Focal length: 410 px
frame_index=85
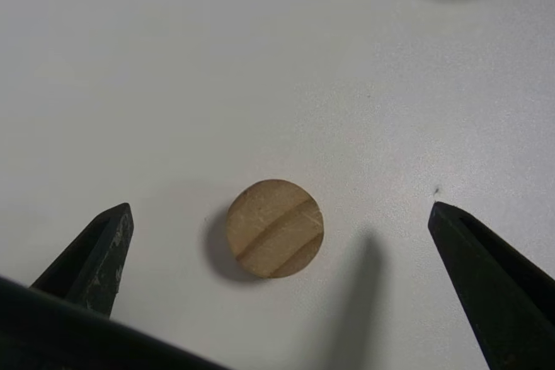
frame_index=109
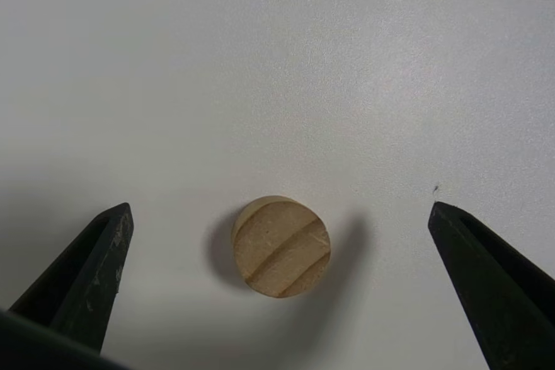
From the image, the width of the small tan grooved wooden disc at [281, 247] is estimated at 1.2 inches.
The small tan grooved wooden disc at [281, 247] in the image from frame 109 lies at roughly 5.1 inches from the camera.
